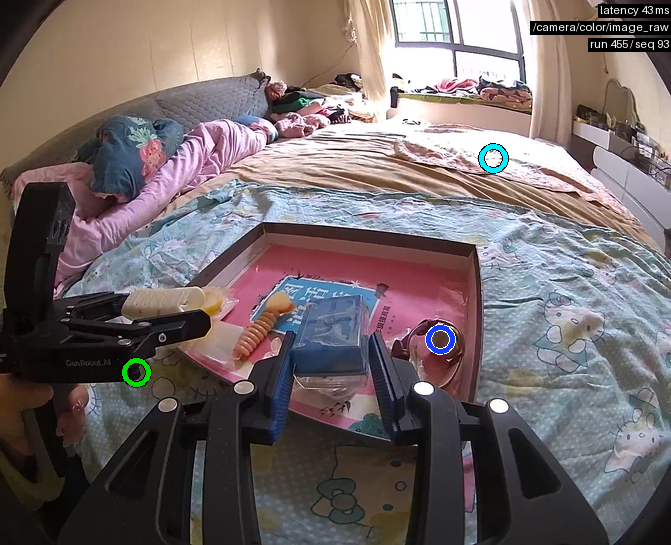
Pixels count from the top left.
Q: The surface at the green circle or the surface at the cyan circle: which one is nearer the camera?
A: the surface at the green circle
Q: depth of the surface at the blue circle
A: 7.7 in
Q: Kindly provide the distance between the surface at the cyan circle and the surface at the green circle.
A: 37.5 in
